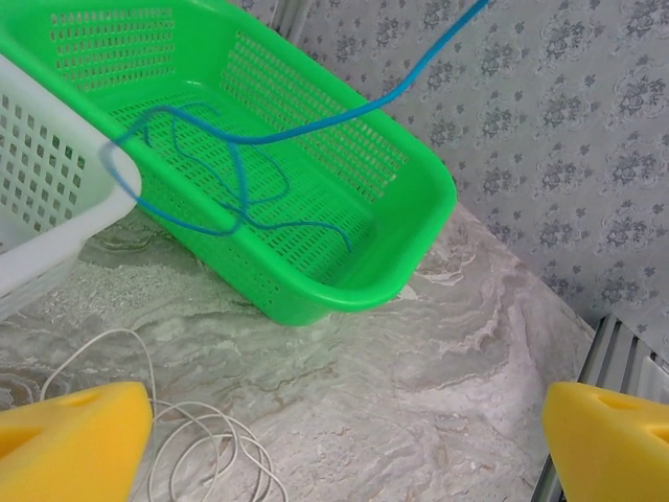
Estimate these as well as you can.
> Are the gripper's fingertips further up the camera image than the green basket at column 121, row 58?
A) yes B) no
B
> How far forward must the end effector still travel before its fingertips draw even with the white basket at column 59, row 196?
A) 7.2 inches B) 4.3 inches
A
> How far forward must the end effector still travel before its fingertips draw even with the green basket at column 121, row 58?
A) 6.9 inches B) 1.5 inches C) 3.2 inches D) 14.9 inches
D
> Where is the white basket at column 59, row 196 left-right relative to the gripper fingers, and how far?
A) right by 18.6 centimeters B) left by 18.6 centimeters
B
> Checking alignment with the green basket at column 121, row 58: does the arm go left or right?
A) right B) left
B
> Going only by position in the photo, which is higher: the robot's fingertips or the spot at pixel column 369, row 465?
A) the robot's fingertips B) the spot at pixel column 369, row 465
A
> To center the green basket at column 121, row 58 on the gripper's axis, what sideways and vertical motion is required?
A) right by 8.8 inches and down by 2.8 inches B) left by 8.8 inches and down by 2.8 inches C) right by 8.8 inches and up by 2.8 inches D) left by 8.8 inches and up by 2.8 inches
D
